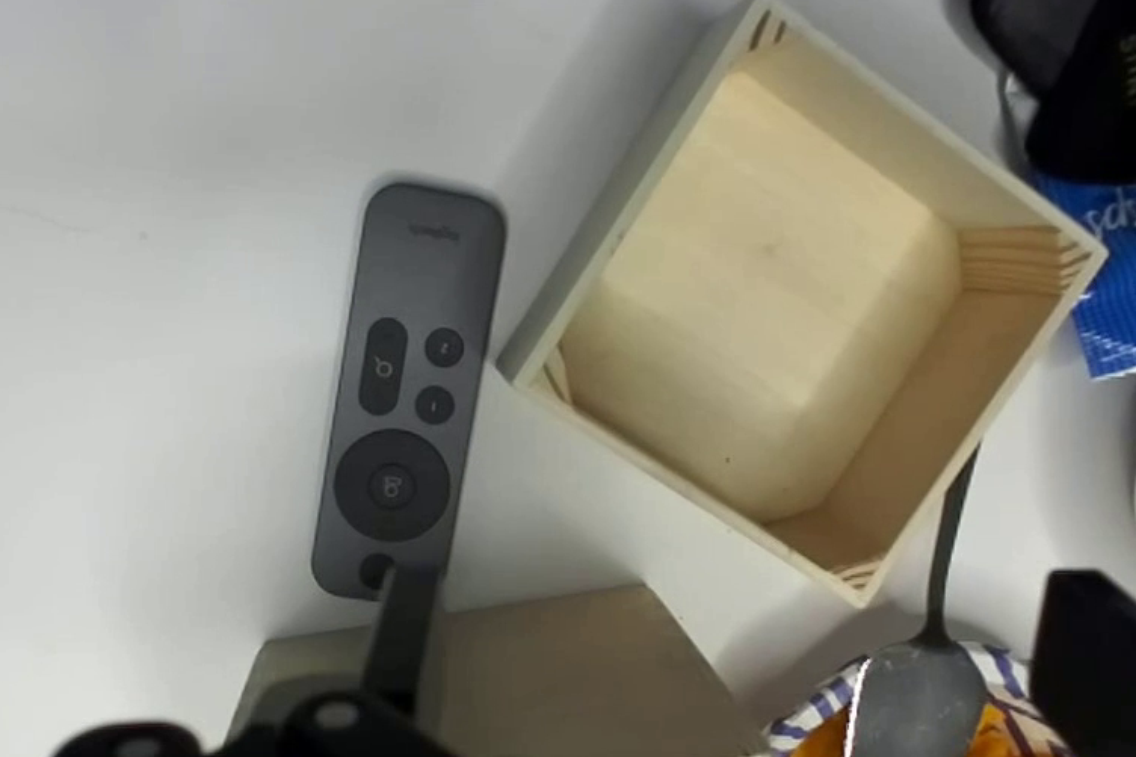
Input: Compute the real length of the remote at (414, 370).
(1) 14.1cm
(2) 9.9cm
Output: 1
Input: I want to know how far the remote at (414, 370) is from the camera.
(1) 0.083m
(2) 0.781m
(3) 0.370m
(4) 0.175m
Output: 3
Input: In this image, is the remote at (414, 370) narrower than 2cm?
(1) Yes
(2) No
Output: 2
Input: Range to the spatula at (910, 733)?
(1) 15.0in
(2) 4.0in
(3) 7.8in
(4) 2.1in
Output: 1
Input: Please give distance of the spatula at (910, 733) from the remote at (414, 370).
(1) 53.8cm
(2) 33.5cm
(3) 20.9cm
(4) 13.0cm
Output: 3
